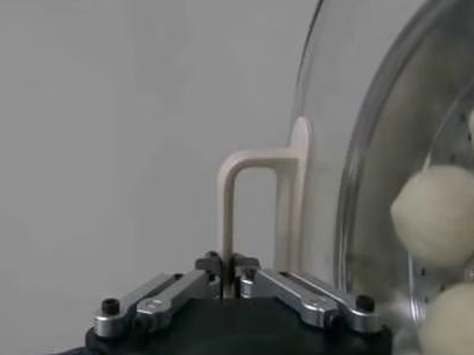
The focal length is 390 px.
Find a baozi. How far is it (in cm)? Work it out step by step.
Location: (438, 213)
Opposite edges: (425, 170), (457, 266)
Apparent span = √((457 - 425)² + (266 - 170)²) = 101 px
True span ≈ 7.5 cm
Distance from the camera = focal length · true span / apparent span = 390 · 7.5 / 101 = 29.0 cm
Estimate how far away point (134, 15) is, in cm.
52.7
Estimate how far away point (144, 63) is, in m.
0.54
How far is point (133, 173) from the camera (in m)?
0.56
